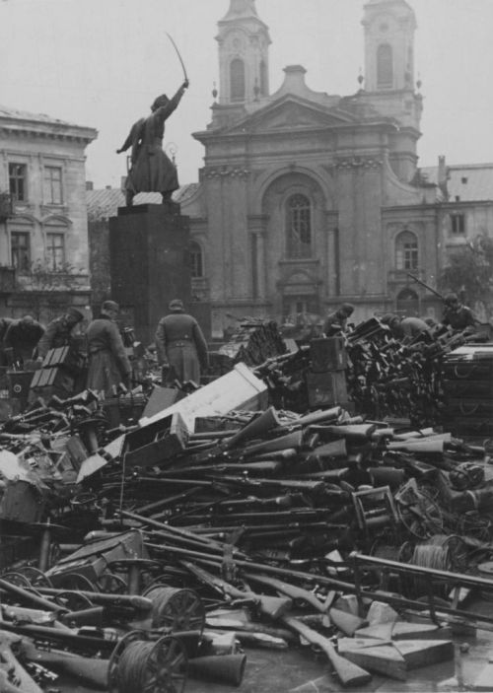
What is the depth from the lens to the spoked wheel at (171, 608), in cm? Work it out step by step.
Opposite edges: (151, 609), (204, 609)
True span across the view: about 30.6 cm
Span in pixels = 204 - 151 = 53 px
Focal length: about 1070 px
Distance = focal length * true span / span in pixels = 1070 * 30.6 / 53 = 617.8 cm
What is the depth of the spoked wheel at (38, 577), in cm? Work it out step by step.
Opposite edges: (20, 568), (51, 586)
True span across the view: about 23.4 cm
Span in pixels = sqrt((51 - 20)^2 + (586 - 568)^2) = 36 px
Distance = focal length * true span / span in pixels = 1070 * 23.4 / 36 = 695.5 cm
